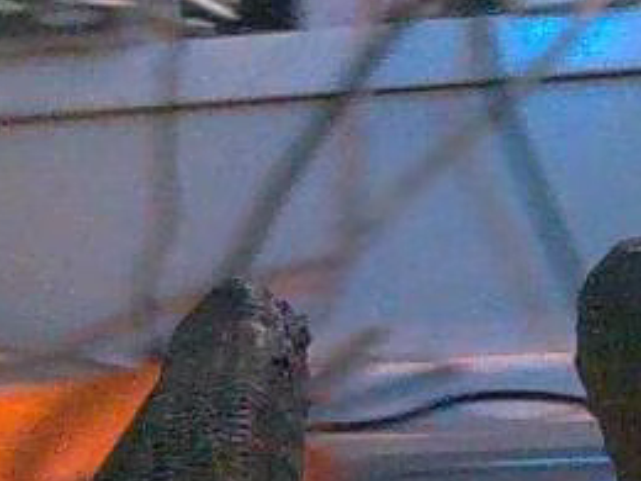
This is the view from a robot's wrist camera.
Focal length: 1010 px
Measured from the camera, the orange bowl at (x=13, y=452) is 49.2 cm away.
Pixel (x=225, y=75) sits 56.6 cm from the camera.
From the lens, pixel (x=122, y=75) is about 57.5 cm away.
